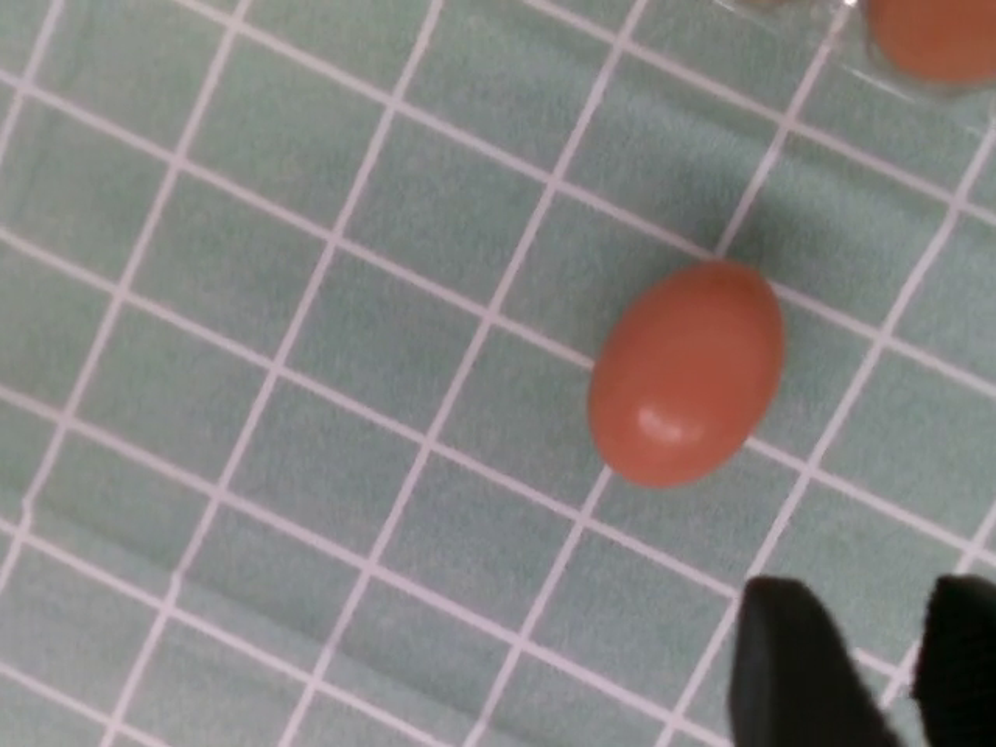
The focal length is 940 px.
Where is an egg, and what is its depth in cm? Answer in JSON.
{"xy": [687, 374], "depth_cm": 21.6}
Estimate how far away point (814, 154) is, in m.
0.25
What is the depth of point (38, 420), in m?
0.27
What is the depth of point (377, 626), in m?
0.27
